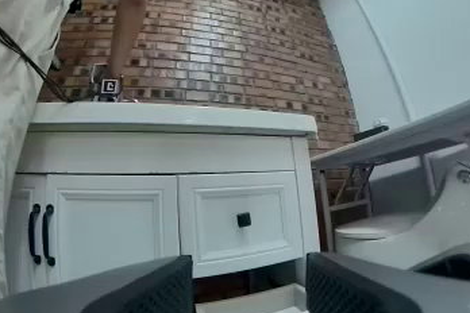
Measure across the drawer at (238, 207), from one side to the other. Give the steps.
Actual size ~ 21.2 cm
Edge pixels: (237, 174), (242, 268)
Apparent size = sqrt((242 - 237)**2 + (268 - 174)**2) = 94 px
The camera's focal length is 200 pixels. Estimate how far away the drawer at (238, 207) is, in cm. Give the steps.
Depth = focal length * actual size / apparent size = 200 * 21.2 / 94 = 45.1 cm
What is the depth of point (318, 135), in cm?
109.7
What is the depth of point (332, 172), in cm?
103.6
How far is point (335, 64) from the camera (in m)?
1.28
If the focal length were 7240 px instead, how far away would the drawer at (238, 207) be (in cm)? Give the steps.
Depth = focal length * actual size / apparent size = 7240 * 21.2 / 94 = 1632.9 cm
